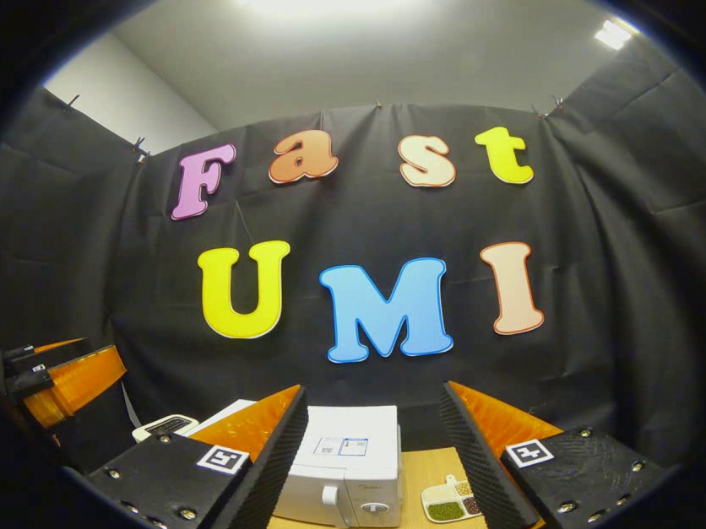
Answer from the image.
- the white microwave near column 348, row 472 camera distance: 29.6 cm
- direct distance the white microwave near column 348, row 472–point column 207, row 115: 284.3 cm
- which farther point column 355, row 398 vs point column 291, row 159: point column 291, row 159
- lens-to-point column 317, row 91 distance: 177.3 cm
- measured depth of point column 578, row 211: 67.7 cm
